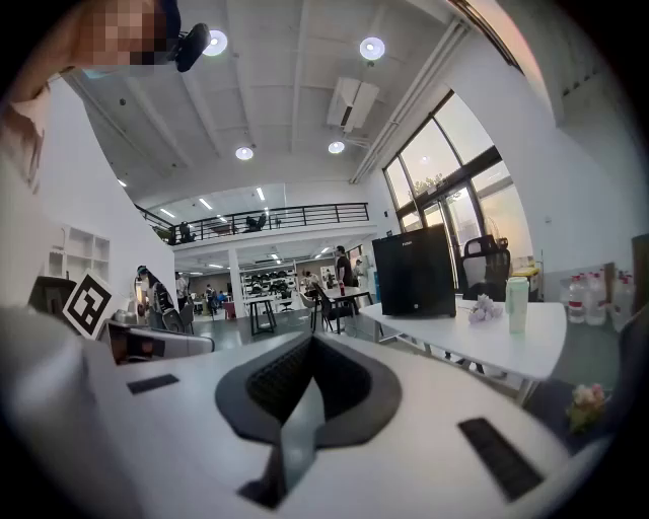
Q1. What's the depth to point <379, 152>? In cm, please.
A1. Roughly 444.7 cm from the viewpoint.

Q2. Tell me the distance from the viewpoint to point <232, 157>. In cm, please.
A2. Maybe 482.2 cm.

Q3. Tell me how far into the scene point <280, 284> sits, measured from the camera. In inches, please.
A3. Its depth is about 194.7 in.

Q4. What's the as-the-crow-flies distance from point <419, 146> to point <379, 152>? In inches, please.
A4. Around 55.1 in, point to point.

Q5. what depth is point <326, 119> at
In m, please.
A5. Around 3.885 m.

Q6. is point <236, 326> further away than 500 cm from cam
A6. no

